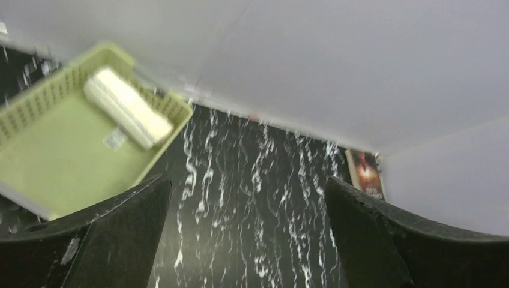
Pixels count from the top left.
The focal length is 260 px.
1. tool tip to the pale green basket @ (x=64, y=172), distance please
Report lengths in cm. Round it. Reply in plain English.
My estimate: 43 cm.
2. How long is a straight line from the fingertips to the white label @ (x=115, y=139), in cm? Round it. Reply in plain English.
Estimated at 44 cm.
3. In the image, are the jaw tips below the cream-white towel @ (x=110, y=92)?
Yes.
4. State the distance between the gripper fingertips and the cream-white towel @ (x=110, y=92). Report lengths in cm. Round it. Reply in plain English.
42 cm.
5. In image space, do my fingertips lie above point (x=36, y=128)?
No.
